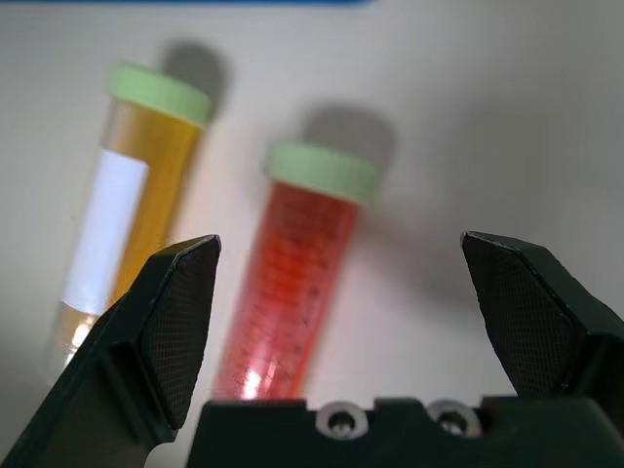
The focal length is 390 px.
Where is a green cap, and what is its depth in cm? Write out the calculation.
Pixel: (137, 85)
Endpoints: (155, 111), (166, 76)
Size in the image = √((166 − 155)² + (111 − 76)²) = 37 px
True size ≈ 1.2 cm
Depth = focal length × true size / size in the image = 390 × 1.2 / 37 = 12.6 cm
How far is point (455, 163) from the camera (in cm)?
12.4
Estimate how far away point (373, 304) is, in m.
0.13
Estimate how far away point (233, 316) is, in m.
0.15
